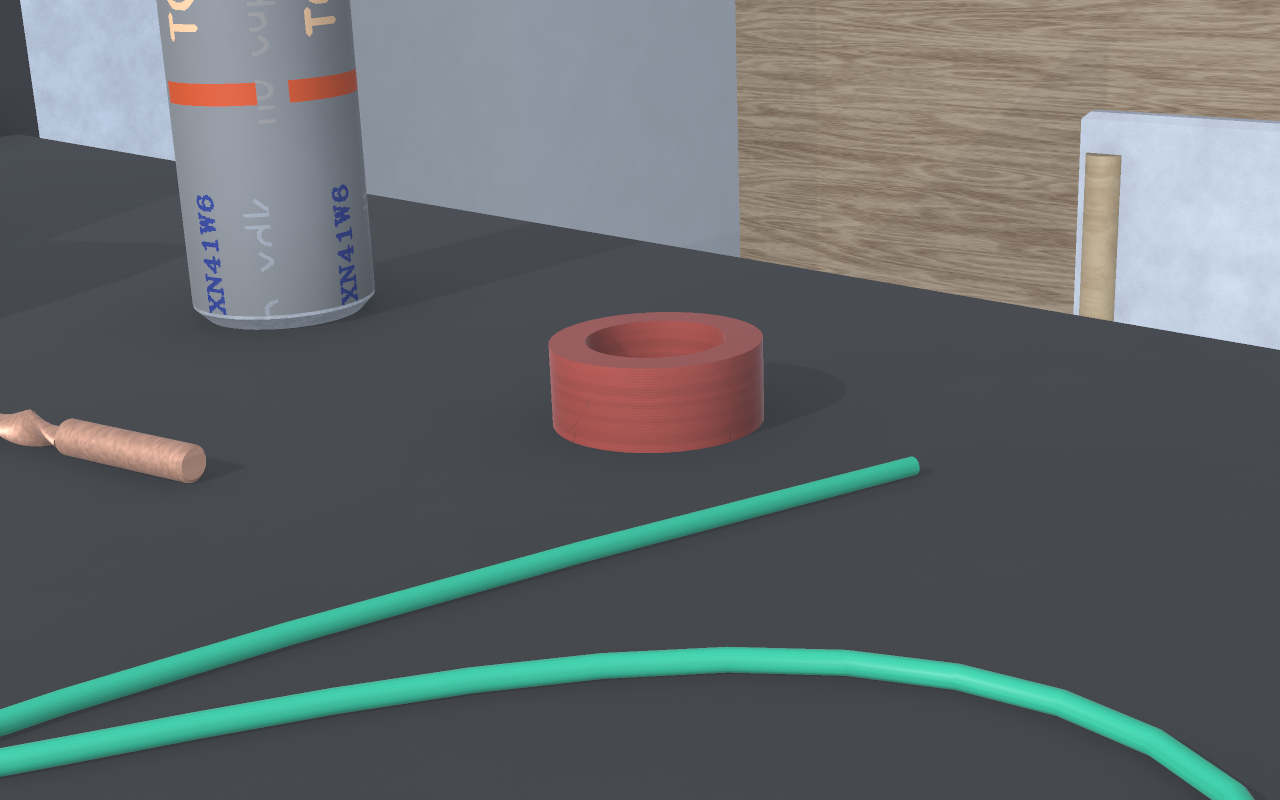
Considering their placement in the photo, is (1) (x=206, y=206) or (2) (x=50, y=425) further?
(1) (x=206, y=206)

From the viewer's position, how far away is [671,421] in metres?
0.36

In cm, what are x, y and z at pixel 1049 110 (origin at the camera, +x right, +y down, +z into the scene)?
(84.7, -59.8, 344.2)

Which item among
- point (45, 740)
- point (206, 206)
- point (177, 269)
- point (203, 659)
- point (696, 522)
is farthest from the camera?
point (177, 269)

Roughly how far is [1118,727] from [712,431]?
0.474ft

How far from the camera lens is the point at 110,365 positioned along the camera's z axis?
0.44m

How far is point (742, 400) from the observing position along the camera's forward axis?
0.36 meters

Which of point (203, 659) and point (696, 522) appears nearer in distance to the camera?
point (203, 659)

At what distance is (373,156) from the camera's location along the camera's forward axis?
10.392 ft

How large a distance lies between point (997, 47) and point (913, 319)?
3.18m

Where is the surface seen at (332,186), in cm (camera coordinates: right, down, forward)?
(-8.6, -6.0, 46.8)

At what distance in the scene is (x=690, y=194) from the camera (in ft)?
10.38

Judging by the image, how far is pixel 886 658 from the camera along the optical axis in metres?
0.25

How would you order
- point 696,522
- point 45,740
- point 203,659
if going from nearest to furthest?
point 45,740 → point 203,659 → point 696,522

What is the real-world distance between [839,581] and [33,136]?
74.5 centimetres

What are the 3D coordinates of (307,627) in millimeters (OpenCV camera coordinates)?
(-55, 37, 273)

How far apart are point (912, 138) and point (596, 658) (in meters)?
3.53

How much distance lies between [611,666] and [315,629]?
5.2cm

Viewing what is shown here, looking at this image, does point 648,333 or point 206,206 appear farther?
point 206,206

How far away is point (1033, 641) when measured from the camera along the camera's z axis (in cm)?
26.5

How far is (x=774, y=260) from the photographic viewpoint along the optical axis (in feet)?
13.22

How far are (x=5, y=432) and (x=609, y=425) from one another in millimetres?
139

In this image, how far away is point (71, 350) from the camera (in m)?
0.46
